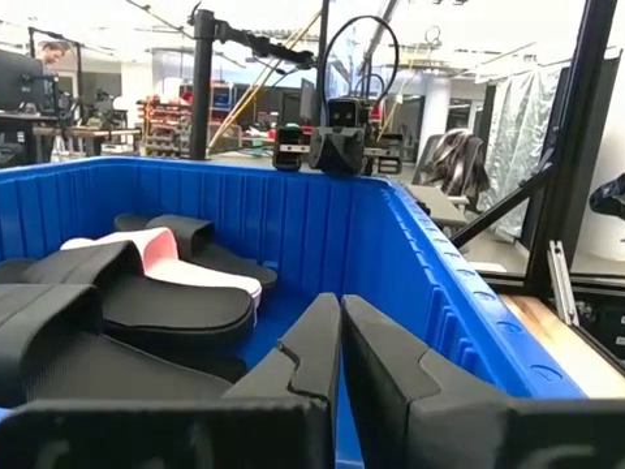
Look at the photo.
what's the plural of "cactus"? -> cacti or cactuses
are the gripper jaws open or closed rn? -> closed, tips together
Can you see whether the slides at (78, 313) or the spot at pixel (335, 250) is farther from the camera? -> The spot at pixel (335, 250)
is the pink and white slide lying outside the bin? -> No, it's inside the bin with the black ones.
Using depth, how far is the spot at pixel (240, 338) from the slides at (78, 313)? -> 5.2 inches
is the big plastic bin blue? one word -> Yes
